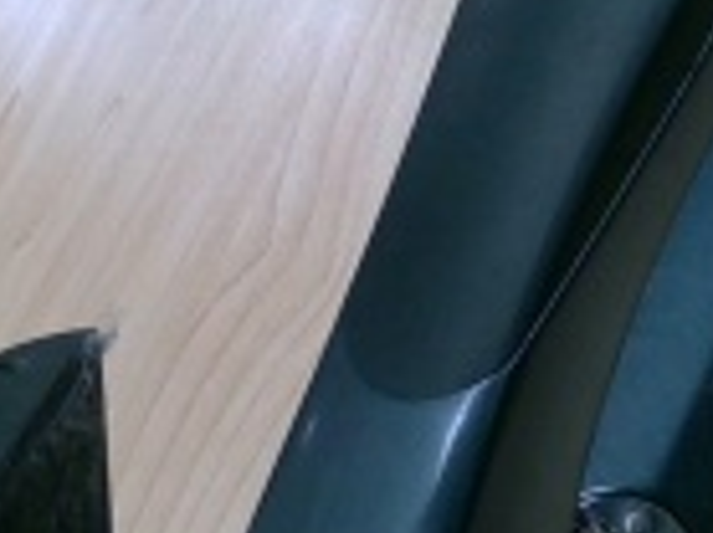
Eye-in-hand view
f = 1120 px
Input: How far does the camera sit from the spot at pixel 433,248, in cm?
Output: about 13 cm
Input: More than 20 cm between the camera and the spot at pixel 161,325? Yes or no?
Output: yes
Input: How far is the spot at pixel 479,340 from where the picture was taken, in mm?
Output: about 128 mm
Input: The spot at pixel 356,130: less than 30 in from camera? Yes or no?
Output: yes
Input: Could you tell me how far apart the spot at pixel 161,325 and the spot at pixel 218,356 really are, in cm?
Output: about 3 cm
